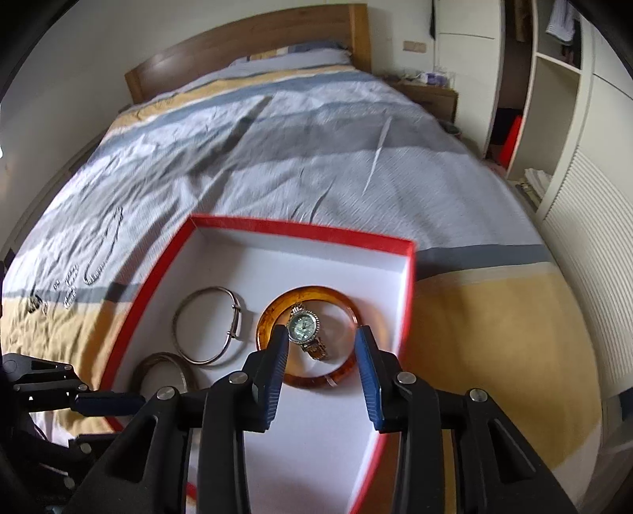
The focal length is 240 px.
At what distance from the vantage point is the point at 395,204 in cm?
22.5

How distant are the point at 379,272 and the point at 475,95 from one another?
1.42 m

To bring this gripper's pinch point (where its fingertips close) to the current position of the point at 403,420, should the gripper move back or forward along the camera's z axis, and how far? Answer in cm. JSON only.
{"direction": "back", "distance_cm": 6.7}

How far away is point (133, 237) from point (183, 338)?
19.6 centimetres

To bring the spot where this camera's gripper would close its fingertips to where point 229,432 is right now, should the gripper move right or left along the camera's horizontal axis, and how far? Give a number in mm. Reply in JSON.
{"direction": "left", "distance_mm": 26}

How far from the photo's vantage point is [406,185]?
0.799ft

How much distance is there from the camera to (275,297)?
191 mm

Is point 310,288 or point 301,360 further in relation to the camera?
point 310,288

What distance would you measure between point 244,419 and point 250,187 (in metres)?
0.27

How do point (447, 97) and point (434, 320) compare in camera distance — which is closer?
point (434, 320)

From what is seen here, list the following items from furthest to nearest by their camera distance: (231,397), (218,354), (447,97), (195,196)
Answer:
(447,97)
(195,196)
(218,354)
(231,397)

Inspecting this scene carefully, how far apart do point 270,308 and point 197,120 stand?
0.76m

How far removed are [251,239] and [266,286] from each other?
0.05 meters

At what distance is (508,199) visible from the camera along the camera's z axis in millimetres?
227

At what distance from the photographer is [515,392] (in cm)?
11.1

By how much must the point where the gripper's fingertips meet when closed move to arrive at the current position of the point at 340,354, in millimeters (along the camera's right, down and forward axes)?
(11, 20, 28)

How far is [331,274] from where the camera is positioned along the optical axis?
19.5 cm

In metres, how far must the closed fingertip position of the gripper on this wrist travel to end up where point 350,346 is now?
0.04

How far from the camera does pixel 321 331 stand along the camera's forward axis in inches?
6.66

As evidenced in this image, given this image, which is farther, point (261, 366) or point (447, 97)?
point (447, 97)

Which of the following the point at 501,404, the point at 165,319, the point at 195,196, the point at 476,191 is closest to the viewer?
the point at 501,404

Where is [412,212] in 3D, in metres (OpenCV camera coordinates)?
(0.086, -0.055, 0.216)

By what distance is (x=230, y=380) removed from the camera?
0.07m

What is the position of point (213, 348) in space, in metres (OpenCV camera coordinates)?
(-0.085, 0.061, 0.171)

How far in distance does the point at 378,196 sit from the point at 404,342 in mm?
162

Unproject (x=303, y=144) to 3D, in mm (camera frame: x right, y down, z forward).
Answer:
(-29, -188, 334)

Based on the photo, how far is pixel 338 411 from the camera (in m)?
0.14
